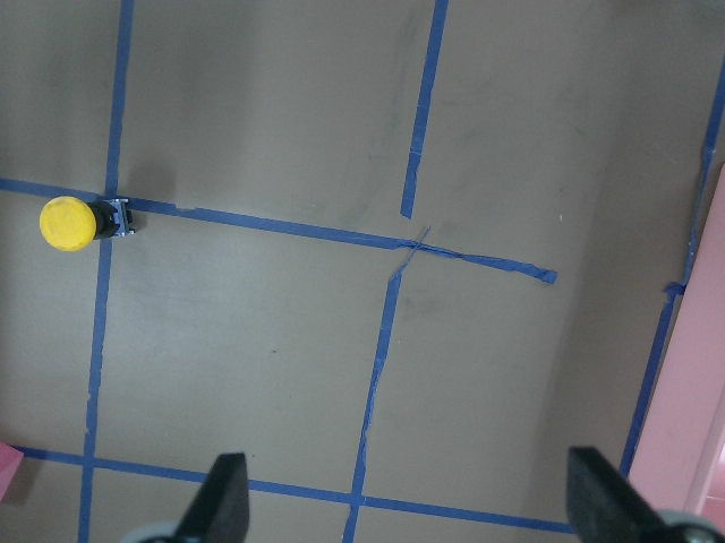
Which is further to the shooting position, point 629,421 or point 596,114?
point 629,421

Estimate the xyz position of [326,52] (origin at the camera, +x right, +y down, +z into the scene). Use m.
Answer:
(-0.029, -0.174, 0.415)

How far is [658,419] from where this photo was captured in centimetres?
44.5

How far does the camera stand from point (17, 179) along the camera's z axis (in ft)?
1.409

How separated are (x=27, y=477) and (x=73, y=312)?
163mm

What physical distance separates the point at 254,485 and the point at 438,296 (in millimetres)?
238

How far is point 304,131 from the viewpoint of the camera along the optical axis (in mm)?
425

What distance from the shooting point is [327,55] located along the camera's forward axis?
415 mm

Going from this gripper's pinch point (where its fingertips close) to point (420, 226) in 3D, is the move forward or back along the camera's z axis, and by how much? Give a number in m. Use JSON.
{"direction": "forward", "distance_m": 0.277}

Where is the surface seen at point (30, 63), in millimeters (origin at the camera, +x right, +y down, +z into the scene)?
(-265, -167, 415)

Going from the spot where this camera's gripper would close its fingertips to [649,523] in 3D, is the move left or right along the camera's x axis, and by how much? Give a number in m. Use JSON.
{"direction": "right", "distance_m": 0.048}

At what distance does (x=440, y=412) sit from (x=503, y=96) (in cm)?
27.2

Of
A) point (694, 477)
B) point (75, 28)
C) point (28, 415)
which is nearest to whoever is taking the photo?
point (694, 477)

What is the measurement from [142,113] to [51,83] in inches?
2.95

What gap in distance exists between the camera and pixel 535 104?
1.385 feet

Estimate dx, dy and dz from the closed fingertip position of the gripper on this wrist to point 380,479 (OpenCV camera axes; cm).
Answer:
(0.2, 12.8, 31.4)

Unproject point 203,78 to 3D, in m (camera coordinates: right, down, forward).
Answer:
(-0.127, -0.155, 0.417)

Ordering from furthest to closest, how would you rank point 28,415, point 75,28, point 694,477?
point 28,415 → point 75,28 → point 694,477

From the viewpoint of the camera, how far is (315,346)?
17.87 inches

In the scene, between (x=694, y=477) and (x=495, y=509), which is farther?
(x=495, y=509)

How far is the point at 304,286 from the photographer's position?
445 millimetres

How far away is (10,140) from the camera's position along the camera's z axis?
42.4 cm

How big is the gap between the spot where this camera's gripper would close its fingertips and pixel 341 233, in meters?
0.294

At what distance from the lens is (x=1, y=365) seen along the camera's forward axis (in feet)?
1.492

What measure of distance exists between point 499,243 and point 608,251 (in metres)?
0.093

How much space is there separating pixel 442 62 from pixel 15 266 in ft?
1.284

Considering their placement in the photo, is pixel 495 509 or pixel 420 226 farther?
pixel 495 509
